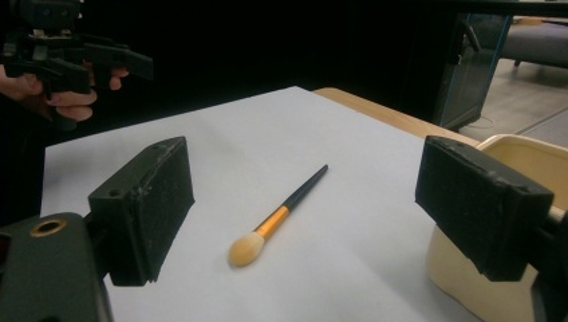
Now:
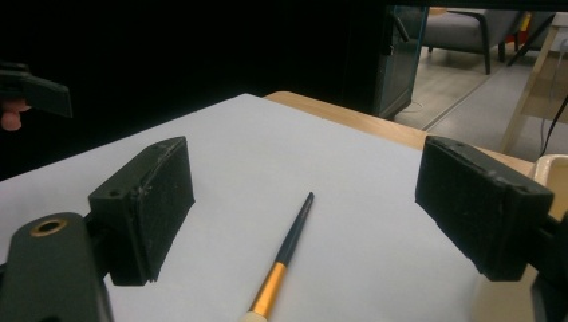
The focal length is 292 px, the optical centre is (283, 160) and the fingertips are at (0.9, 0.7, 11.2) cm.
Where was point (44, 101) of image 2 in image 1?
[137, 68]
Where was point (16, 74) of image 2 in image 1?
[122, 50]
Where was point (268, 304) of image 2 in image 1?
[269, 229]
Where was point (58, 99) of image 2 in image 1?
[145, 67]
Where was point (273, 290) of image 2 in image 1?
[276, 223]
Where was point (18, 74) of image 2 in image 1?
[123, 50]
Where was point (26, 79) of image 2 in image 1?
[127, 53]
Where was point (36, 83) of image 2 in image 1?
[134, 56]
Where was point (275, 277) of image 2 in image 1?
[278, 215]
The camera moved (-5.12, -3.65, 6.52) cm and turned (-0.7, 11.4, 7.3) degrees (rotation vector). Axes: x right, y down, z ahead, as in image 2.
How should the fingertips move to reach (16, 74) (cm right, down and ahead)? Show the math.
In image 1: (122, 50)
Lens distortion: small
Without the rotation = (122, 50) rotated by (0.7, -11.4, -7.3) degrees = (19, 57)
Disparity in y = 57 - 74 = -17 px
Pixels from centre = 57 - 160 = -103 px
Depth = (focal length * move down - pixels from centre * move ahead) / disparity = (292 * (-3.65) - (-103) * 6.52) / (-17) = (-1065.8 - (-671.56)) / (-17) = -394.24 / (-17) = 23.2 cm
Right of the camera ~ -21.4 cm
Down from the camera ~ -6.9 cm
From the fingertips = (right, down, depth) - fingertips = (-21.4, -6.9, 23.2) - (0.9, 0.7, 11.2) = (-22.3, -7.6, 12.0) cm
Between the fingers? no
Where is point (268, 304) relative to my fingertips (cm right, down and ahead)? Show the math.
In image 1: (269, 229)
Lens distortion: small
Without the rotation = (269, 229) rotated by (0.7, -11.4, -7.3) degrees = (219, 232)
Disparity in y = 232 - 304 = -72 px
Pixels from centre = 232 - 160 = 72 px
Depth = (focal length * move down - pixels from centre * move ahead) / disparity = (292 * (-3.65) - 72 * 6.52) / (-72) = (-1065.8 - 469.44) / (-72) = -1535.24 / (-72) = 21.3 cm
Right of the camera = (x - centre x) * depth / focal length = (268 - 283) * 21.3 / 292 = -1.1 cm
Down from the camera = (y - centre y) * depth / focal length = (304 - 160) * 21.3 / 292 = 10.5 cm
From the fingertips = (right, down, depth) - fingertips = (-1.1, 10.5, 21.3) - (0.9, 0.7, 11.2) = (-2.0, 9.8, 10.1) cm
Between the fingers? no
